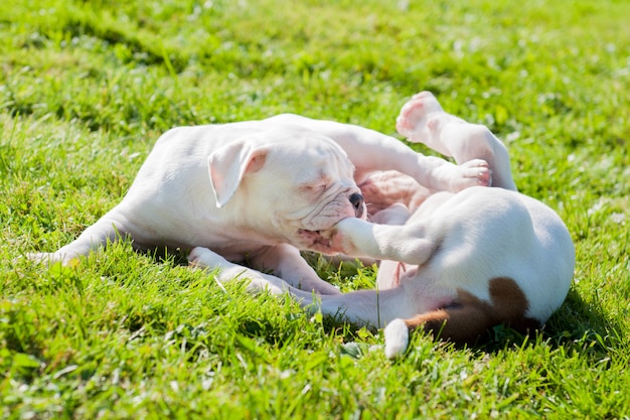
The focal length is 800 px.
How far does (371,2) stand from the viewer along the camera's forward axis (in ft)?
31.1

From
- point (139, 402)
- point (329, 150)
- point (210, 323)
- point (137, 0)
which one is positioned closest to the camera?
point (139, 402)

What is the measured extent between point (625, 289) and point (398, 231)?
148cm

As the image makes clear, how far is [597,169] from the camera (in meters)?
6.21

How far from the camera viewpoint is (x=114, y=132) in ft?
18.3

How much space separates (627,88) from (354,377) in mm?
6335

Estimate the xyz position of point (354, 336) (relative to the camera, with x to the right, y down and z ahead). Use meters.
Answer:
(0.17, 0.54, 3.39)

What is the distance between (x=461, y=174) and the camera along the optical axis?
417 cm

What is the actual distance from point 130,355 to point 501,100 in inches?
199

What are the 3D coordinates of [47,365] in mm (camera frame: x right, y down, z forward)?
(-923, 535, 2748)

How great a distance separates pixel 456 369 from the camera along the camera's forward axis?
3123mm

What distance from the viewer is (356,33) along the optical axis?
824cm

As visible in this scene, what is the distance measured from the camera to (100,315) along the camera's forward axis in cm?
302

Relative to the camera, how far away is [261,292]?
3549 millimetres

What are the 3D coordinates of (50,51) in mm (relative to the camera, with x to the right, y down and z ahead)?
(-2165, -1295, 6523)

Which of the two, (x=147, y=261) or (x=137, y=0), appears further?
(x=137, y=0)

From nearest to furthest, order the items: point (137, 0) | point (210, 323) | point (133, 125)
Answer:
point (210, 323) < point (133, 125) < point (137, 0)

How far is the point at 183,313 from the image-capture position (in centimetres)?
321

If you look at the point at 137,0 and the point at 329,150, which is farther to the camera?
the point at 137,0

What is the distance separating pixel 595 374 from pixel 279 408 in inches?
56.5

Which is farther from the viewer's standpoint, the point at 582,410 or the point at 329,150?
the point at 329,150

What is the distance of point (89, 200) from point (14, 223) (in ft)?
1.59

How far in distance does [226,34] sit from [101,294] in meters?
4.85
